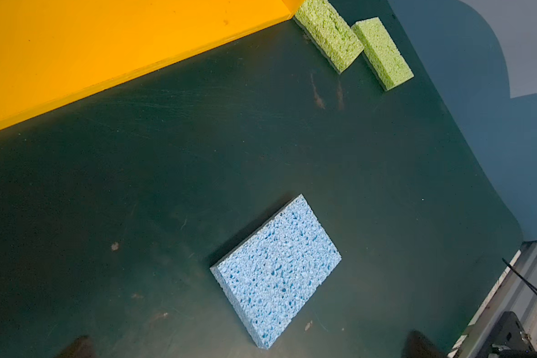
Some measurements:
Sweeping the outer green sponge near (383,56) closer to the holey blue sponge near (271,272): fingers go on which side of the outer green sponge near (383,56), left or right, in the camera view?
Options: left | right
right
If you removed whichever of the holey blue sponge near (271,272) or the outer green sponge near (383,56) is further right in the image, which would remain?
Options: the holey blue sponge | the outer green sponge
the holey blue sponge
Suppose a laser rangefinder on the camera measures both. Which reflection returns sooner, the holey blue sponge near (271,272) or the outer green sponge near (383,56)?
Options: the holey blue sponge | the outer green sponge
the holey blue sponge
